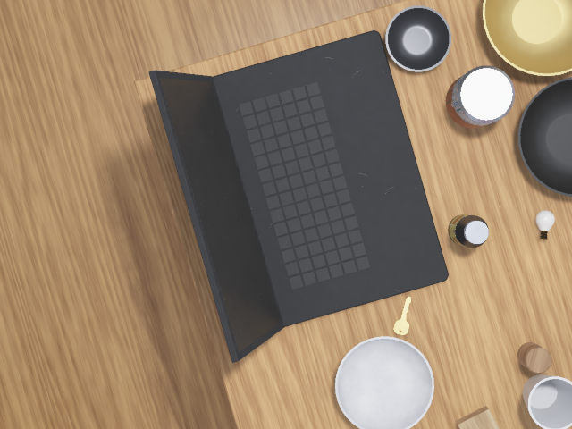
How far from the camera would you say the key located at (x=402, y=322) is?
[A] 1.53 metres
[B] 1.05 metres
A
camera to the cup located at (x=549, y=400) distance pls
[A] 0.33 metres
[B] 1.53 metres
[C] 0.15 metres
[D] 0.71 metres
B
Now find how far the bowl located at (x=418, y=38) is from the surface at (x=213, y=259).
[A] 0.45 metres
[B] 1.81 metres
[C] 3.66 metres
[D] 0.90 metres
A
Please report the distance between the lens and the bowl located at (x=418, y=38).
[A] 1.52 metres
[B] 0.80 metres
A
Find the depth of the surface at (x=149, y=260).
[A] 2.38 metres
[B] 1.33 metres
A
